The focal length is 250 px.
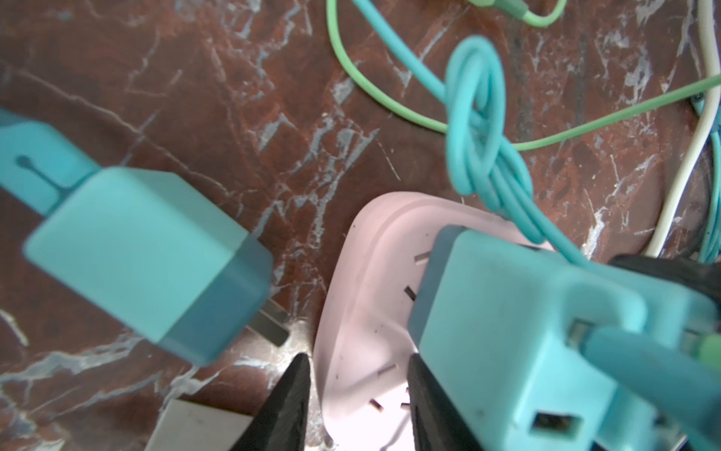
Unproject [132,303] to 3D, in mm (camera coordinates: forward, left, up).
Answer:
(58, 52, -17)

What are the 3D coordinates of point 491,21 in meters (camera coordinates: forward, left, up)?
(0.120, -0.063, 0.090)

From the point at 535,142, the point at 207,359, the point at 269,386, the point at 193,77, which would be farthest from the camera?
the point at 535,142

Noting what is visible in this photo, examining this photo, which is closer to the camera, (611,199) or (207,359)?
(207,359)

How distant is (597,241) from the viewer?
169 mm

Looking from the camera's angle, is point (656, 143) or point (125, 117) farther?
point (656, 143)

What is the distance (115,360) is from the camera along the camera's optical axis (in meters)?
0.09

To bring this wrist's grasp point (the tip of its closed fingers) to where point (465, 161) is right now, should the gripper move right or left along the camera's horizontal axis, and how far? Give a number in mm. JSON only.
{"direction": "right", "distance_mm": 31}

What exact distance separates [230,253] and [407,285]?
57 mm

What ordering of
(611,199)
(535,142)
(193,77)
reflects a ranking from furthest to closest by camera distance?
(611,199), (535,142), (193,77)

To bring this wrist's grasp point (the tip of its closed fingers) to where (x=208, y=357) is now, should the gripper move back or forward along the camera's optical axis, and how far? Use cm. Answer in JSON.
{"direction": "back", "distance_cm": 2.9}

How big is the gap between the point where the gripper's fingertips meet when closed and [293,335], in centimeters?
3.4

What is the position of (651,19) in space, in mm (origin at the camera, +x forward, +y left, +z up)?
(153, -178, 116)

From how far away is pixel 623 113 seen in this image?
0.15 meters

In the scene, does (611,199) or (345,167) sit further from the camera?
(611,199)

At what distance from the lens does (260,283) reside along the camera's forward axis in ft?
0.22

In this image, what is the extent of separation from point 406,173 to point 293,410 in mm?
95

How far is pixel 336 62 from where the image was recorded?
0.332 ft

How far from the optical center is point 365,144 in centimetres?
11.0

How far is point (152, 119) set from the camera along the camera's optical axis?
8.6 cm

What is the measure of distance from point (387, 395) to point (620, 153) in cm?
20.1

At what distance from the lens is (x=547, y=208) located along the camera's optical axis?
0.15 m

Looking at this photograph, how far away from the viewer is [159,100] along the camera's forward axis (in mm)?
86

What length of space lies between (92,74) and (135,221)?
0.06 meters

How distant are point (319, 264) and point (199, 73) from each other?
8.0cm

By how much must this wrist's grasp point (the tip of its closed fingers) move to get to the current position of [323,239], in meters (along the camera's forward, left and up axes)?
(0.017, 0.015, 0.045)

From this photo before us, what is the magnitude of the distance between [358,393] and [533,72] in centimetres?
16.5
